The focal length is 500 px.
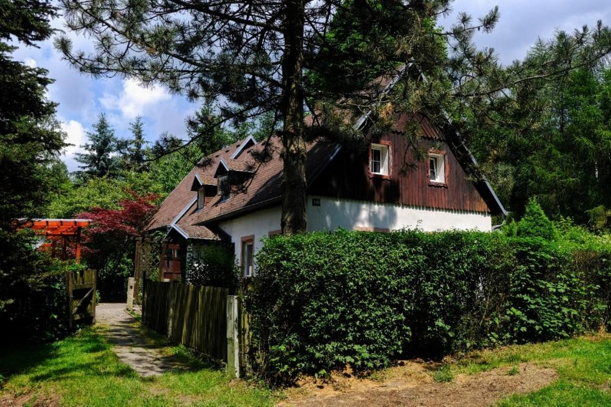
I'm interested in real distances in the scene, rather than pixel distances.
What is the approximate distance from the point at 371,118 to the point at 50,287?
8658 mm

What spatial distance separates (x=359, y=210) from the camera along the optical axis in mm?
15398

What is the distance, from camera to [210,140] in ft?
37.1

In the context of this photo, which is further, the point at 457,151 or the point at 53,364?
the point at 457,151

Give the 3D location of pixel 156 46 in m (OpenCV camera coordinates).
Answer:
(-2.72, -2.87, 9.05)

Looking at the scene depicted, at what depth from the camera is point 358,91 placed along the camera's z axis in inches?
430

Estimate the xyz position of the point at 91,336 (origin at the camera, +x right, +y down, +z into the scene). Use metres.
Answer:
(-5.39, 3.36, 12.54)

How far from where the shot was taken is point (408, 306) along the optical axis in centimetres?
830

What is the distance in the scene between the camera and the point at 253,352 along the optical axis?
7793 millimetres

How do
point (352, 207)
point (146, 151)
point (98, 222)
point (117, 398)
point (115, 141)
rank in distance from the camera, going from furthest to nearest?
1. point (115, 141)
2. point (98, 222)
3. point (352, 207)
4. point (146, 151)
5. point (117, 398)

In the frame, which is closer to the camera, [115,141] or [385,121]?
[385,121]

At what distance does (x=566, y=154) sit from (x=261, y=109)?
27.0 m

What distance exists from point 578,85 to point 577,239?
18566 mm

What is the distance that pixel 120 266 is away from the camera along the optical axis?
27000 millimetres

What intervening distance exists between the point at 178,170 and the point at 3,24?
27.3m

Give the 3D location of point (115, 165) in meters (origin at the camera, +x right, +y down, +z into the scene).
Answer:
(-16.82, -3.41, 44.06)

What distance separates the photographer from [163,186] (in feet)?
119

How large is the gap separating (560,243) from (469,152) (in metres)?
6.19

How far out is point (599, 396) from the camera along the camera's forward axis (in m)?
5.95

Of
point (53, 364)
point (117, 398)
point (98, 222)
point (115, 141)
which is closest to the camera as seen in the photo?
point (117, 398)

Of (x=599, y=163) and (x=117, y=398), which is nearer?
(x=117, y=398)

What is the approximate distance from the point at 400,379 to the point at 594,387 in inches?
102

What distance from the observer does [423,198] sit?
16.7 meters
